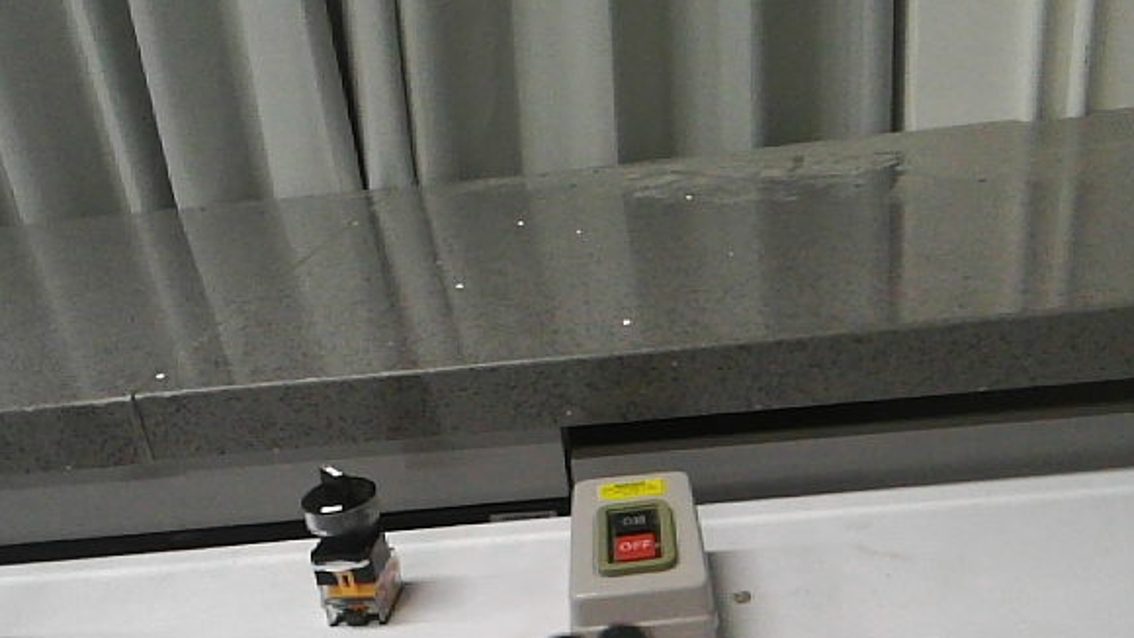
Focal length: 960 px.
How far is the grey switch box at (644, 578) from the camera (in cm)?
39.0
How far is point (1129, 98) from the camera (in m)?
1.04
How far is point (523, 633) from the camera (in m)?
0.45
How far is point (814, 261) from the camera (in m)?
0.62
